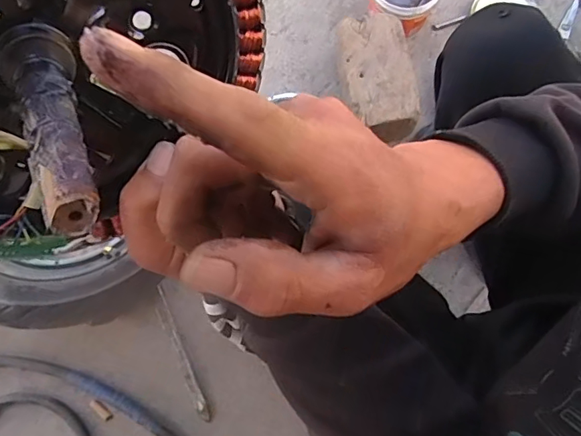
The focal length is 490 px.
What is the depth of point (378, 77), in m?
0.766
